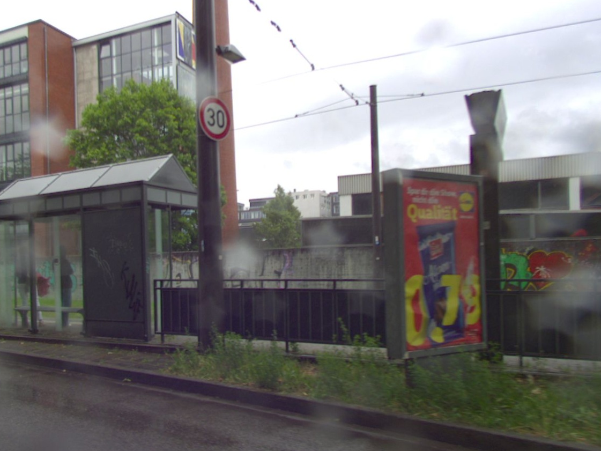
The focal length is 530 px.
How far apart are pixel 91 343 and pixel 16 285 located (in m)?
3.18

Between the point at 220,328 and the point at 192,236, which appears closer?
the point at 220,328

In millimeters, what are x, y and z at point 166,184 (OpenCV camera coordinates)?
(-2298, -698, 8979)

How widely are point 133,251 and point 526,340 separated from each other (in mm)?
5690

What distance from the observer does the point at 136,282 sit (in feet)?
27.5

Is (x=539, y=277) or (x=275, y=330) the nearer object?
(x=539, y=277)

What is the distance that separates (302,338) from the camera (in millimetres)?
7329

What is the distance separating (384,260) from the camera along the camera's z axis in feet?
53.6

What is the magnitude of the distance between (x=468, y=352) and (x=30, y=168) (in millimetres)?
34972

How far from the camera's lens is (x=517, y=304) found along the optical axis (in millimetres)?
6501

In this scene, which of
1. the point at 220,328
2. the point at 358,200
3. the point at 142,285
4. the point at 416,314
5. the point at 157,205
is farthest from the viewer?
the point at 358,200

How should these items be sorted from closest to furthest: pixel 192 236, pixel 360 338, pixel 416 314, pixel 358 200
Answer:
pixel 416 314, pixel 360 338, pixel 358 200, pixel 192 236

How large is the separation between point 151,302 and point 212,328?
1.72 metres

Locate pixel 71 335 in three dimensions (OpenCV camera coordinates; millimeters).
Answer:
(-4182, 1941, 9157)

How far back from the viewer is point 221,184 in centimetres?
735

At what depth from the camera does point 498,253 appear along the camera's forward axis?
21.8 feet

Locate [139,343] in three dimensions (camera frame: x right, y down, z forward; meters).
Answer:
(-2.57, 1.83, 8.20)

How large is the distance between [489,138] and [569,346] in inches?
94.7

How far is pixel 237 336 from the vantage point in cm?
664

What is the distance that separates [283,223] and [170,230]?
1687 inches

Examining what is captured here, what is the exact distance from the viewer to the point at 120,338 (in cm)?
858

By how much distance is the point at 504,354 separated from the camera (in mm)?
6583

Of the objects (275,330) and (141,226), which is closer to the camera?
(275,330)
